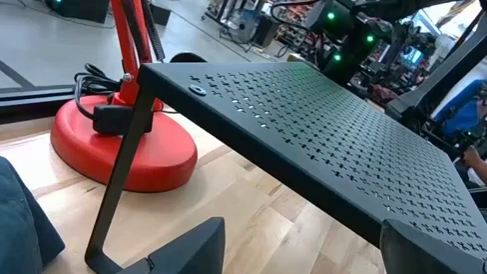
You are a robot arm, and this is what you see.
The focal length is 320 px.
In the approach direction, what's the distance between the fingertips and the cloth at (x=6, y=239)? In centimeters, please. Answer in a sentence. Measured along the approach axis, the fingertips are short of the cloth at (x=6, y=239) by 5.6 centimeters.
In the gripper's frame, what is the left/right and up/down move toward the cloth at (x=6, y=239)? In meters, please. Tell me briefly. Move 0.156 meters to the left and 0.034 meters down.
